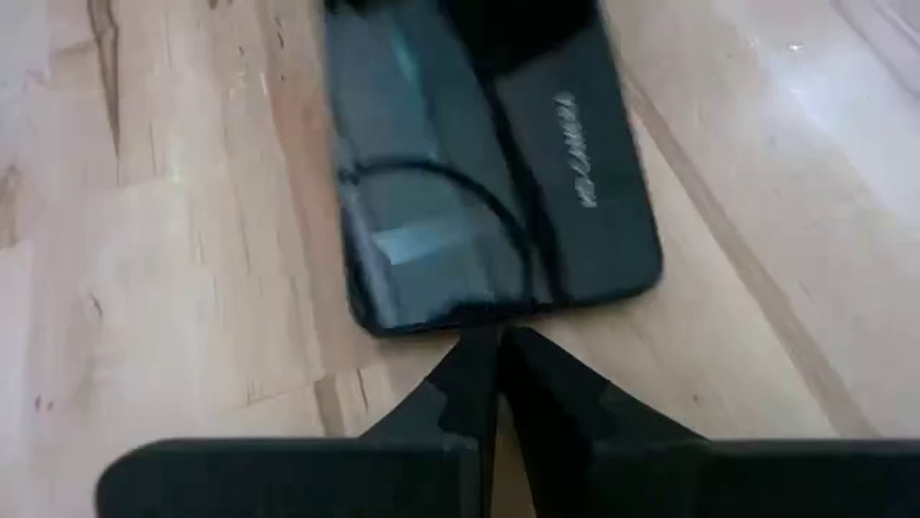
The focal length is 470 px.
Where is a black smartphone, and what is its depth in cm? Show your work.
Location: (482, 160)
Edges: (336, 170), (632, 140)
Apparent size = √((632 - 336)² + (170 - 140)²) = 298 px
Physical size ≈ 7.9 cm
Depth = focal length × physical size / apparent size = 470 × 7.9 / 298 = 12.5 cm
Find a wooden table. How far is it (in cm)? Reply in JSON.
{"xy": [174, 289], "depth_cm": 12.2}
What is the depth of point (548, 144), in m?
0.123
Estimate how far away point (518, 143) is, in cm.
12.2
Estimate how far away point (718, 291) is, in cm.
11.3
